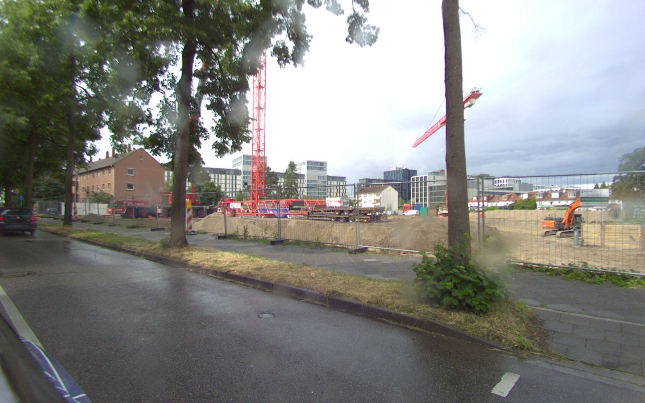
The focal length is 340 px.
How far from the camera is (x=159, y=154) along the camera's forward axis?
12.1 metres

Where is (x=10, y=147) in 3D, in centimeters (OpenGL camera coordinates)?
(-3037, 506, -3316)

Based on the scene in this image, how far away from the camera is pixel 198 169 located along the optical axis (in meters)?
12.8

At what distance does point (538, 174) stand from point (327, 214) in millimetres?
36914

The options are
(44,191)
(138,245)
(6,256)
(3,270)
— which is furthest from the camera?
(44,191)

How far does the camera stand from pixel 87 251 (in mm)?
11334

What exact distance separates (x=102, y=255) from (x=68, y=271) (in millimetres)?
3157

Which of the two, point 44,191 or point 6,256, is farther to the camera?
point 44,191

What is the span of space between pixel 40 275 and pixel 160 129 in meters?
6.17

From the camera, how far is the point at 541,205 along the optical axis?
682 cm

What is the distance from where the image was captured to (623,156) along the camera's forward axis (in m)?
78.8

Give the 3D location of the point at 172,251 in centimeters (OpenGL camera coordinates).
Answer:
(-423, -144, -980)

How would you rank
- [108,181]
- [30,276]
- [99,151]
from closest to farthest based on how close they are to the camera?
1. [30,276]
2. [99,151]
3. [108,181]

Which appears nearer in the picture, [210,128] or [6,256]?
[6,256]

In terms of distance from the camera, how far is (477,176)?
7459 mm

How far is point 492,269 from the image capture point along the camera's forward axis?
861 inches

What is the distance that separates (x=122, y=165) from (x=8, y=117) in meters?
43.0

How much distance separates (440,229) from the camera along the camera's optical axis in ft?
104

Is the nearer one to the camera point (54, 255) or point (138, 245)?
point (54, 255)

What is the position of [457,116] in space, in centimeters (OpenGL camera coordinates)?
(201, 118, -481)

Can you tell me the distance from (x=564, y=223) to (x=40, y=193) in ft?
279

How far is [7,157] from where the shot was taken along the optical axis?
3525 centimetres

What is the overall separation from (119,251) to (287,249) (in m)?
5.94
